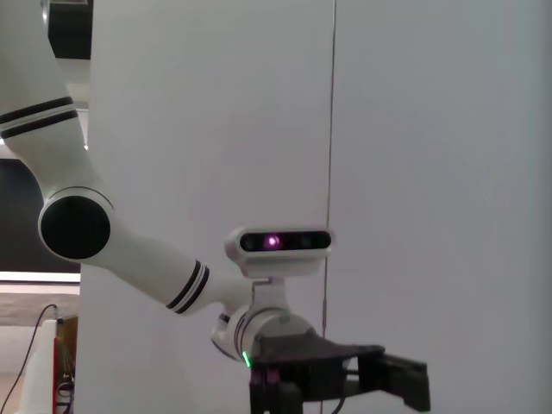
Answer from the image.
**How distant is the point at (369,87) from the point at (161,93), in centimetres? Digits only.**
32.1

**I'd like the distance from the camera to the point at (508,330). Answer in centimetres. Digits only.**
84.6

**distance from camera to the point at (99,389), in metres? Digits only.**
0.779

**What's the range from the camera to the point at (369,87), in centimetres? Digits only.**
82.3

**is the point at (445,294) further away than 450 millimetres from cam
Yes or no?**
yes

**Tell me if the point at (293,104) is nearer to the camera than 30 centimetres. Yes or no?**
no

